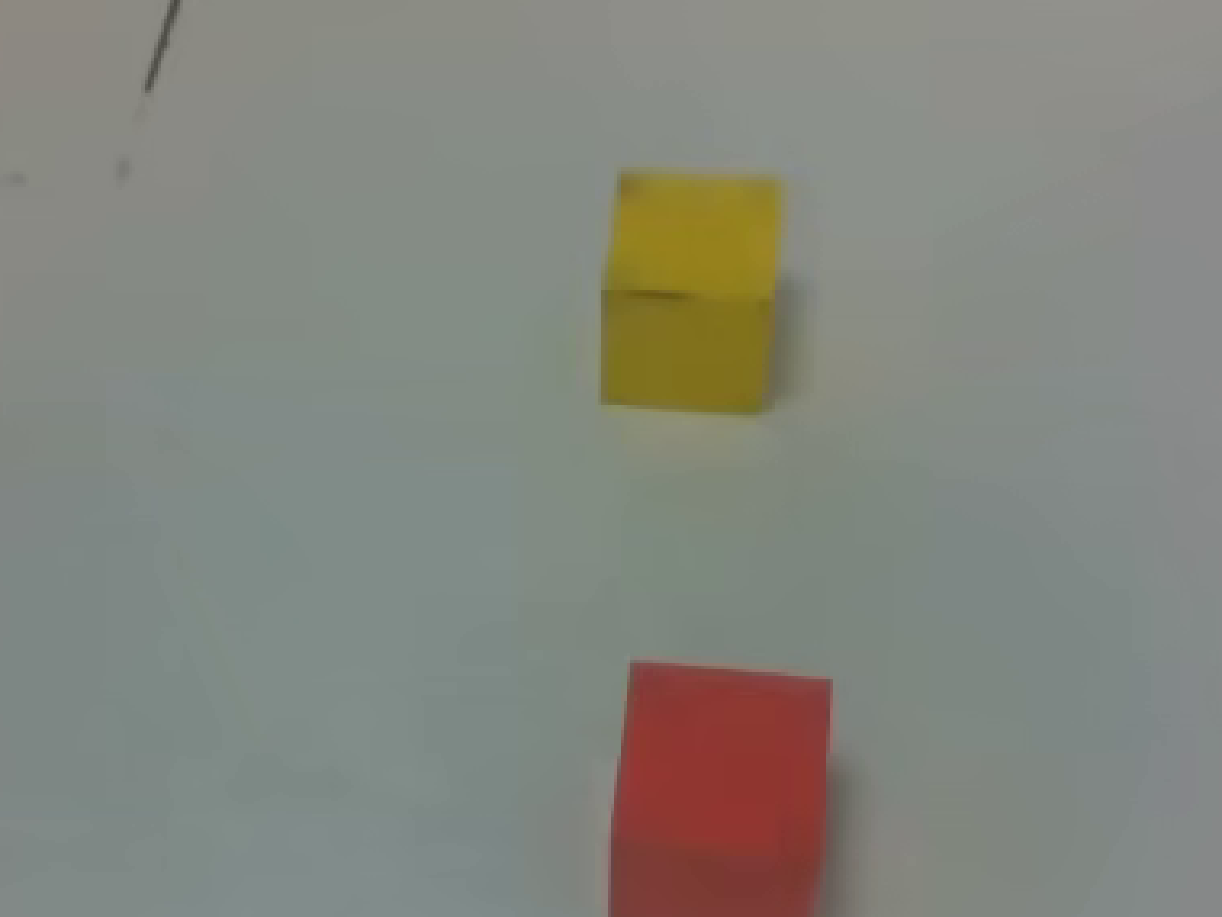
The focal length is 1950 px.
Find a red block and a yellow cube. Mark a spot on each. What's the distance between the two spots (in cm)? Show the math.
Red block: pixel (728, 748), depth: about 37.7 cm
Yellow cube: pixel (693, 275), depth: about 45.2 cm
Offset in the image plane: about 10.7 cm
Depth offset = 45.2 - 37.7 = 7.5 cm
Straight-line distance = sqrt(offset in the image plane^2 + depth offset^2) = sqrt(10.7^2 + 7.5^2) = 13.1 cm
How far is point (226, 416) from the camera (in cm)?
48.6
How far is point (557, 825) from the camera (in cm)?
41.3
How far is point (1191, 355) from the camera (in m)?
0.491
